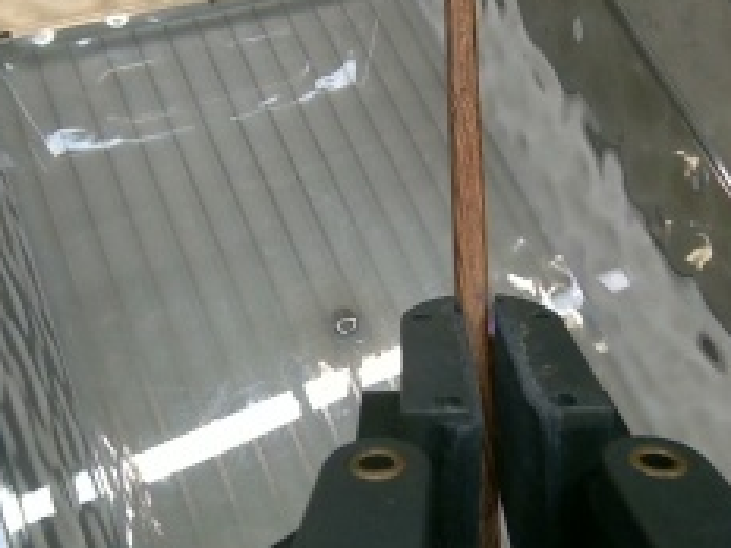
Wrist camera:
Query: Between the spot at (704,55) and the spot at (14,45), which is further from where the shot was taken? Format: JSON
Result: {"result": "spot at (14,45)"}
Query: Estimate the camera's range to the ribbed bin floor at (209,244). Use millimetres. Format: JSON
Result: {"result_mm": 207}
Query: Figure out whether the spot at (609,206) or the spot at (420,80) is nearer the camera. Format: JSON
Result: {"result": "spot at (609,206)"}
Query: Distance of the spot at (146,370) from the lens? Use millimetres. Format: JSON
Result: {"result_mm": 189}
